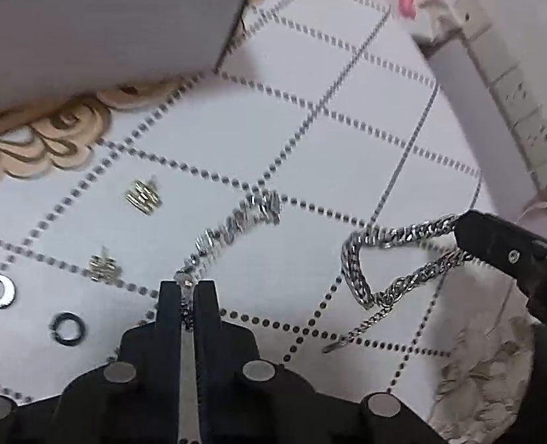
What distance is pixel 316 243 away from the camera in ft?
0.60

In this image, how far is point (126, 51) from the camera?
0.476 ft

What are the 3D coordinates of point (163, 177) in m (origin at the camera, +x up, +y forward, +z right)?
(0.018, 0.165, -0.046)

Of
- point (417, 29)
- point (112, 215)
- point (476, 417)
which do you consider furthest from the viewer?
point (417, 29)

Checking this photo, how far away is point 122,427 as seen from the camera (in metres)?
0.06

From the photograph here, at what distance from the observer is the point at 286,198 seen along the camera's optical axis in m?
0.18

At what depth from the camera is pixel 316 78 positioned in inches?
8.38

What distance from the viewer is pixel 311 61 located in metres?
0.21

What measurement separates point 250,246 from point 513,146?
707 millimetres

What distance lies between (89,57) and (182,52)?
43 mm

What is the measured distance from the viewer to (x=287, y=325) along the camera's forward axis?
168 mm

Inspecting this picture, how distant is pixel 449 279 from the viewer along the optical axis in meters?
0.21

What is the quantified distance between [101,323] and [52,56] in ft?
0.34

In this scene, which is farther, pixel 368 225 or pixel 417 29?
pixel 417 29

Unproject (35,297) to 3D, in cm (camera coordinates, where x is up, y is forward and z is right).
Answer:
(-3.1, 13.2, -8.8)

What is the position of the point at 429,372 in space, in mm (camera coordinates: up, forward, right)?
(-78, 190, 84)

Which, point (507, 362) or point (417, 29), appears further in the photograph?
point (417, 29)

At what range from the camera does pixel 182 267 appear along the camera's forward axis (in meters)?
0.16

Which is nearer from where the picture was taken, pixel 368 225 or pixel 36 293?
pixel 36 293

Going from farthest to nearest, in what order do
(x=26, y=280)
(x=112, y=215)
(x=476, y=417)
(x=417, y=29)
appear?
(x=417, y=29)
(x=476, y=417)
(x=112, y=215)
(x=26, y=280)

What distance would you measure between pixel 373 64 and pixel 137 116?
15.0 centimetres

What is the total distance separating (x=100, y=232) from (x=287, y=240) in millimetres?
80

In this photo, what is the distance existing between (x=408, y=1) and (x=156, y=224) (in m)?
0.70
